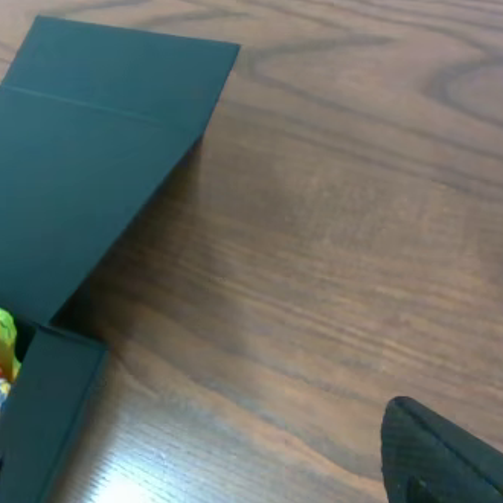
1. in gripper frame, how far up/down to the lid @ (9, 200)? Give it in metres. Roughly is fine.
Shift 0.03 metres down.
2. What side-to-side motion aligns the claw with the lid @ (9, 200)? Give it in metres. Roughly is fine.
Roughly 0.12 metres left for the lid @ (9, 200).
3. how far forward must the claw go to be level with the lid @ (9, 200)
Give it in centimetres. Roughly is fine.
Approximately 24 centimetres.
